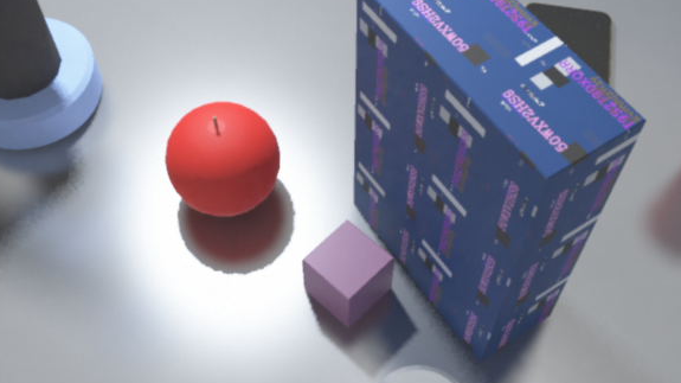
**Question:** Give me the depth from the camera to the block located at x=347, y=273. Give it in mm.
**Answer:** I'd say 553 mm.

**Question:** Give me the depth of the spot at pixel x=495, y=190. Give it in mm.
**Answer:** Depth: 429 mm.

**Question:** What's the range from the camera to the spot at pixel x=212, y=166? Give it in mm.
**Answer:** It's about 572 mm away.

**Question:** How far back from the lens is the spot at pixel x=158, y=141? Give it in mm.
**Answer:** 669 mm or so.

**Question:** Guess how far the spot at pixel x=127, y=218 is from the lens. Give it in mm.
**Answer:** Its depth is about 630 mm.

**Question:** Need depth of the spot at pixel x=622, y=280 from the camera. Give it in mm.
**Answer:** The camera is 599 mm from the spot at pixel x=622, y=280.

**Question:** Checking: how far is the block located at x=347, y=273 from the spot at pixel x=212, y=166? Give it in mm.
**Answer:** Best guess: 117 mm.

